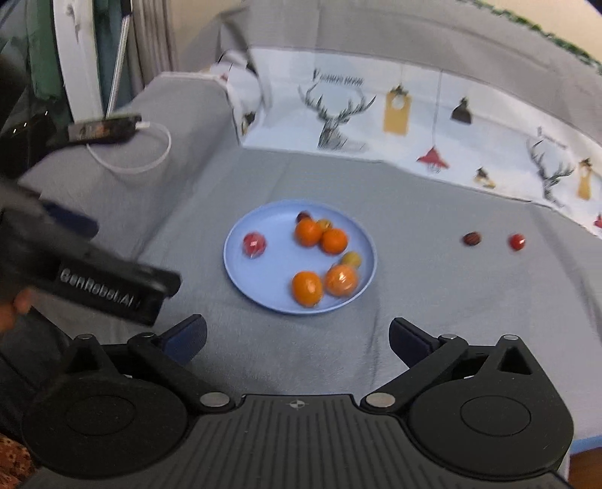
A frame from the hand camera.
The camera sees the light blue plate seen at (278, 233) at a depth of 407mm.
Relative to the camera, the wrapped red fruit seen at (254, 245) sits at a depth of 368mm.
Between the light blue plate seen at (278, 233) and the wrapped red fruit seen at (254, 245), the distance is 52mm.
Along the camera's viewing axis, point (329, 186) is 510mm out.
